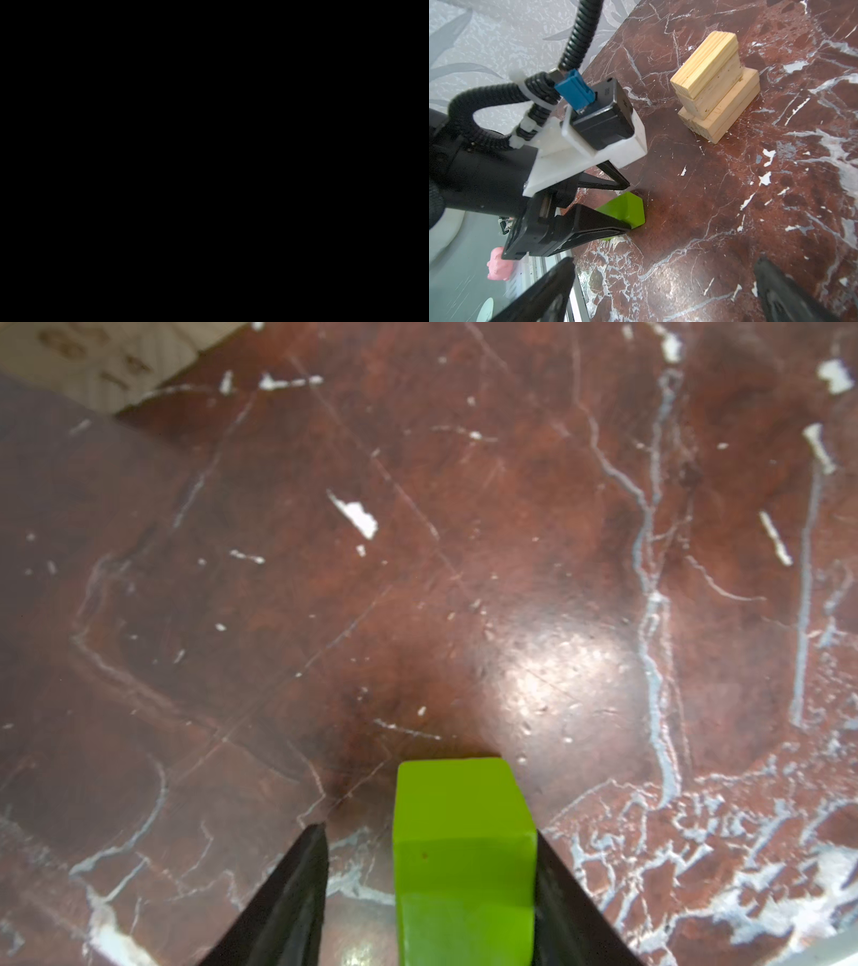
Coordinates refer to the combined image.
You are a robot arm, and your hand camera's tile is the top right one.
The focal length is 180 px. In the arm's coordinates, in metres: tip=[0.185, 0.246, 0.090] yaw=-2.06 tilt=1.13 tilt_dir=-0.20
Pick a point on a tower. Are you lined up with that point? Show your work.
Tower: pixel (715, 89)
Spot straight below the gripper: (711, 273)
Error right in the picture ≈ 0.044 m
Error up in the picture ≈ 0.142 m
Picture right, in the arm's axes = (cos(yaw), sin(yaw)) = (cos(-2.06), sin(-2.06)) = (-0.470, -0.883)
Picture up, in the arm's axes = (-sin(yaw), cos(yaw)) = (0.883, -0.470)
Move = error right * picture right + error up * picture up = 0.044 * (-0.470, -0.883) + 0.142 * (0.883, -0.470) = (0.105, -0.106) m
New position = tip + move = (0.185, 0.246) + (0.105, -0.106) = (0.290, 0.140) m
Distance to move = sqrt(0.105^2 + (-0.106)^2) = 0.149 m
Lined up (within 0.02 m)? 0.149 >= 0.02, so no
